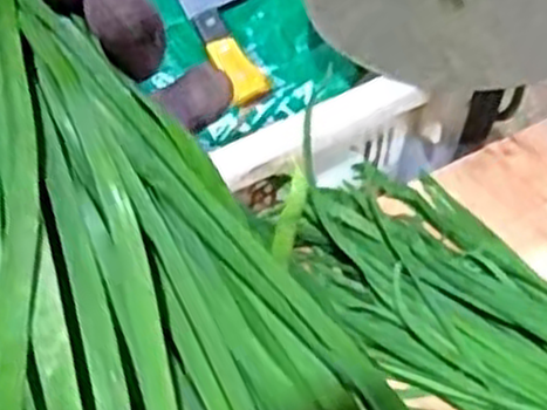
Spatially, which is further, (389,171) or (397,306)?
(389,171)

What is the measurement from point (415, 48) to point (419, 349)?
210mm

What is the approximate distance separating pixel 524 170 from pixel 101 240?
0.503m

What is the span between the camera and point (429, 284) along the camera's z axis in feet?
1.899

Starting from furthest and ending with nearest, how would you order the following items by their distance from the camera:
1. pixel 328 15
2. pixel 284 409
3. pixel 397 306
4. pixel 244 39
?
pixel 244 39
pixel 328 15
pixel 397 306
pixel 284 409

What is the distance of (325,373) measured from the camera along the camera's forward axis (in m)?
0.302

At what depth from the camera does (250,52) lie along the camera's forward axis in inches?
29.24

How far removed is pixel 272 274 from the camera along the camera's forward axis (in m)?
0.301

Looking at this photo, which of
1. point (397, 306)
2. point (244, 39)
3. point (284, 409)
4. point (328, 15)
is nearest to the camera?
point (284, 409)

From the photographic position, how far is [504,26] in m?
0.660

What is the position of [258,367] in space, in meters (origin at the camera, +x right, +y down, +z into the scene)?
(-0.005, 0.051, 0.288)

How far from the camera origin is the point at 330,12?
0.663m

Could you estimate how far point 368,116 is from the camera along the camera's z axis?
61.2 cm

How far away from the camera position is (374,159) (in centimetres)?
67.4

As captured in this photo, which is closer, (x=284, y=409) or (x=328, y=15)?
(x=284, y=409)

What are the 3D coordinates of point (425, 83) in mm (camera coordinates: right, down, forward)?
(103, -81, 617)

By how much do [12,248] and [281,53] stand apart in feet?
1.726

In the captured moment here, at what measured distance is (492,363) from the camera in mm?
536

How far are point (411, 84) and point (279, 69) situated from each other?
0.161 m

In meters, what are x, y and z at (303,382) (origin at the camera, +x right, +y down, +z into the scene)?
(0.010, 0.058, 0.297)

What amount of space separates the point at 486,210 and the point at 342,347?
0.381m

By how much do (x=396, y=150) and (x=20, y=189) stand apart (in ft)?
1.505

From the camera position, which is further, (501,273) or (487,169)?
(487,169)
